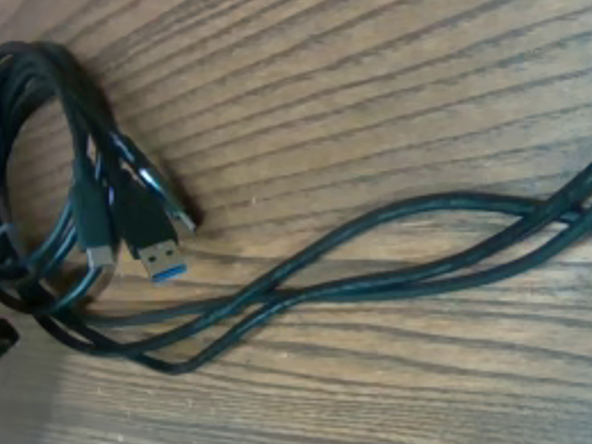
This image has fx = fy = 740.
As far as I can tell, the surface at (190, 285) is 12 inches from the camera.
The photo places the surface at (584, 76) at a depth of 7 inches.
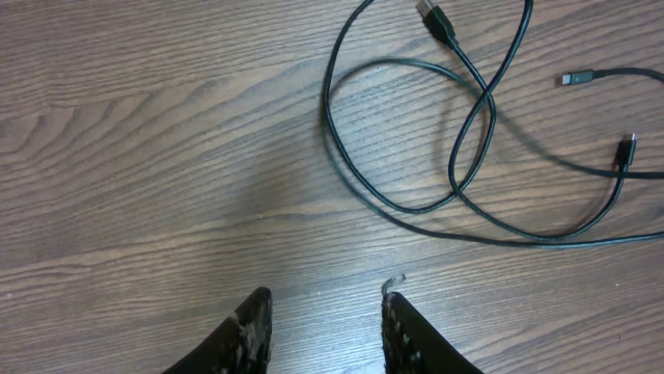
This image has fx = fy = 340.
As far as I can tell, the surface at (475, 208) is 12 inches from the camera.
The photo places the surface at (368, 240) at a depth of 12 inches.
